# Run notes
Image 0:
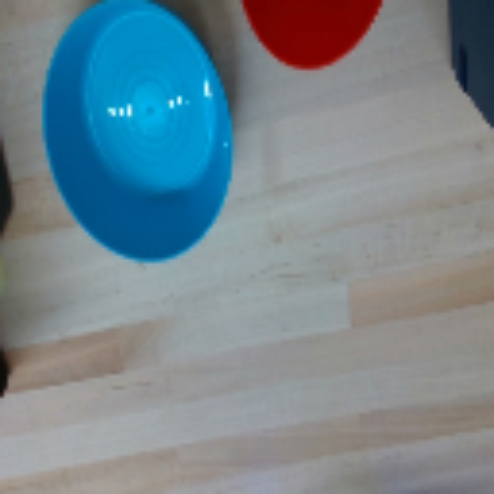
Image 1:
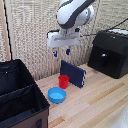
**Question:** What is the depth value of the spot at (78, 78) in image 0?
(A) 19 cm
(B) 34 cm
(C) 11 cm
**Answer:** B

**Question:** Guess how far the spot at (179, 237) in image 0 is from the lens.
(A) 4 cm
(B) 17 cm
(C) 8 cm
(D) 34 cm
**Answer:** D

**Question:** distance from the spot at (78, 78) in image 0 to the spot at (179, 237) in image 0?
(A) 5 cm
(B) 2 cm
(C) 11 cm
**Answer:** C

